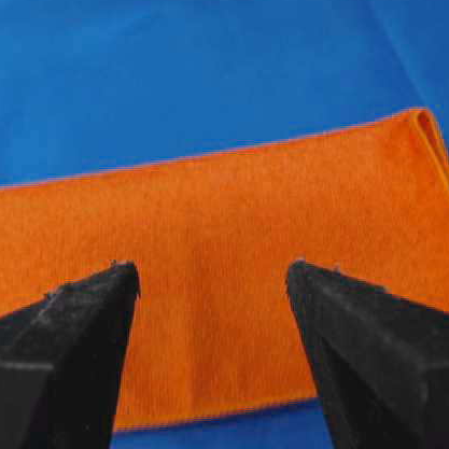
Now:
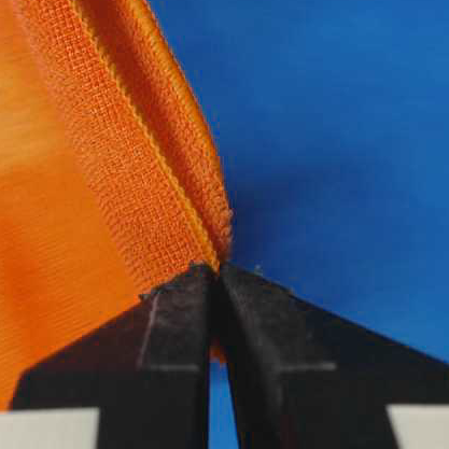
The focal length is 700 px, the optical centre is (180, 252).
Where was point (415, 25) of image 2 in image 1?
out of view
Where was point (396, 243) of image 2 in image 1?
out of view
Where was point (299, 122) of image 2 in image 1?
out of view
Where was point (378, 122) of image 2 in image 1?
out of view
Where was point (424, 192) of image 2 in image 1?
out of view
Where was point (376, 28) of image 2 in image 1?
out of view
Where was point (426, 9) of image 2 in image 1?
out of view
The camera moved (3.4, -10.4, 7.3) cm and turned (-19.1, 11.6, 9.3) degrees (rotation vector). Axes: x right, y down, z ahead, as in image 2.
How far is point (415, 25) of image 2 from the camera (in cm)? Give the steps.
Match in image 1: out of view, so can't triangulate
Depth ~ 28.2 cm
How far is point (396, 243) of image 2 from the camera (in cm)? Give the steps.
Match in image 1: out of view, so can't triangulate
Depth ~ 25.7 cm
